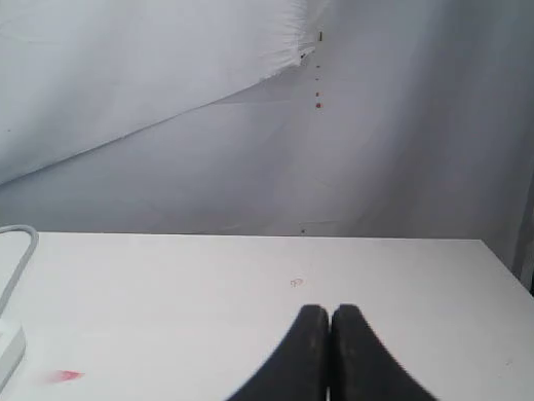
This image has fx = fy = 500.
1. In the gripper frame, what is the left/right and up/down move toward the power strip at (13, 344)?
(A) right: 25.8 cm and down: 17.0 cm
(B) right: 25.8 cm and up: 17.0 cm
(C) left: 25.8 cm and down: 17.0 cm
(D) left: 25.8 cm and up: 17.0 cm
(C)
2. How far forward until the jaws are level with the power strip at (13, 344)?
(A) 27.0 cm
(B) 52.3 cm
(A)
